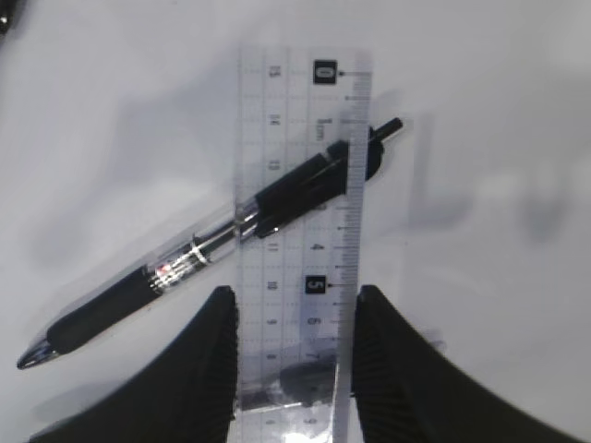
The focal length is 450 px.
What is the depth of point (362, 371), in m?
0.102
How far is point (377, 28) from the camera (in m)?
0.140
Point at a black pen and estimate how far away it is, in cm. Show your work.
Location: (319, 179)
Edges: (24, 368), (347, 162)
Size in the image = √((347 − 24)² + (368 − 162)²) = 383 px
Actual size ≈ 12.5 cm
Depth = focal length × actual size ÷ size in the image = 450 × 12.5 ÷ 383 = 14.7 cm
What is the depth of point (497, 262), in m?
0.164
